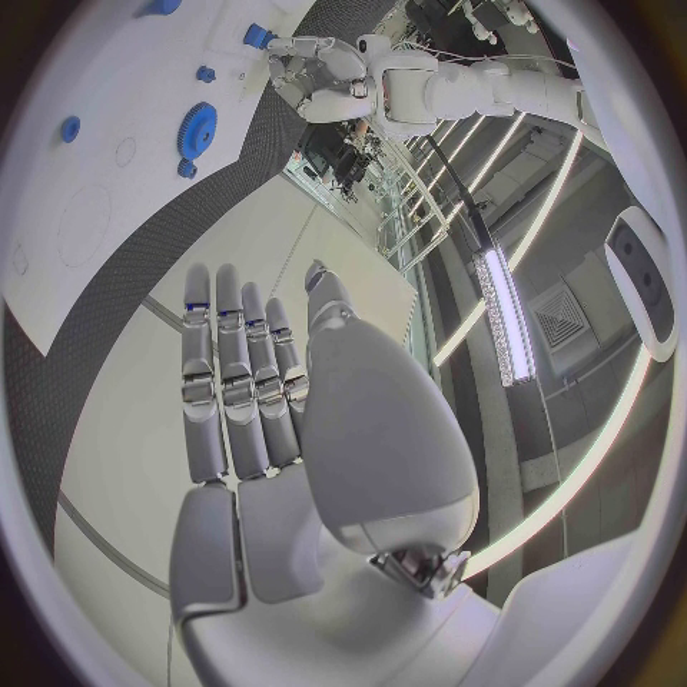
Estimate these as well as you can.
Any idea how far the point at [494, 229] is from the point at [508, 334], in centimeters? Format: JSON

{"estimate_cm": 210.9}

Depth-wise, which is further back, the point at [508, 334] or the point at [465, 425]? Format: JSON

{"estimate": "point at [465, 425]"}

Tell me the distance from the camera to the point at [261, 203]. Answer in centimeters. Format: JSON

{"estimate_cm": 102.3}

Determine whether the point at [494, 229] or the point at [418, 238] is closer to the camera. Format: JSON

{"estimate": "point at [494, 229]"}

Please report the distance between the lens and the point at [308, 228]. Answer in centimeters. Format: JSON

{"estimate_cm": 115.5}

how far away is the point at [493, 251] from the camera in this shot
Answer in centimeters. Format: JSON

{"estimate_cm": 49.5}

